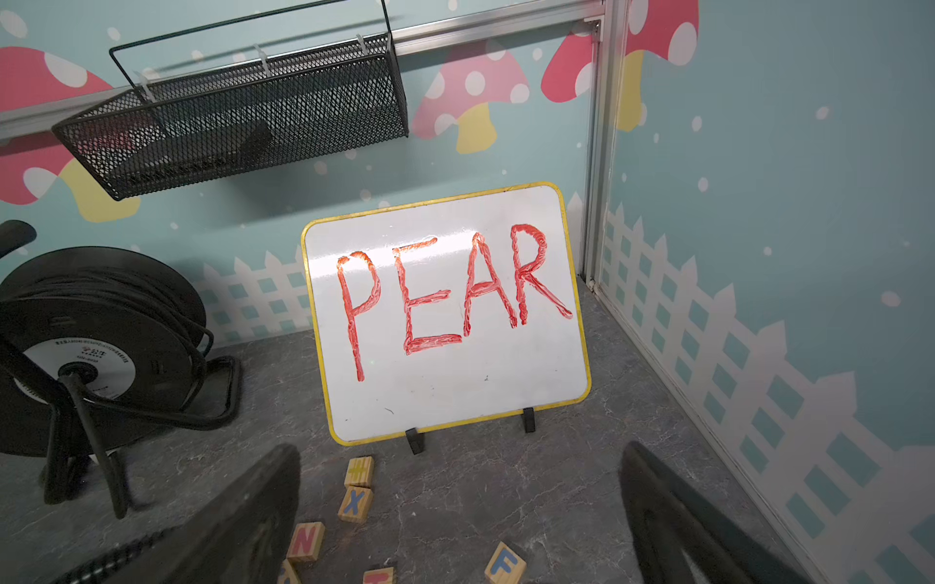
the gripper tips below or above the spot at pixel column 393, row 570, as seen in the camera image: above
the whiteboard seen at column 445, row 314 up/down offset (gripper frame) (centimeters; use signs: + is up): -14
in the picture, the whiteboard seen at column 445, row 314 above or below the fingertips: above
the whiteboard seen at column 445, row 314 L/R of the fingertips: left
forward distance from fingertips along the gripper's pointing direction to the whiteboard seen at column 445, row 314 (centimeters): 31
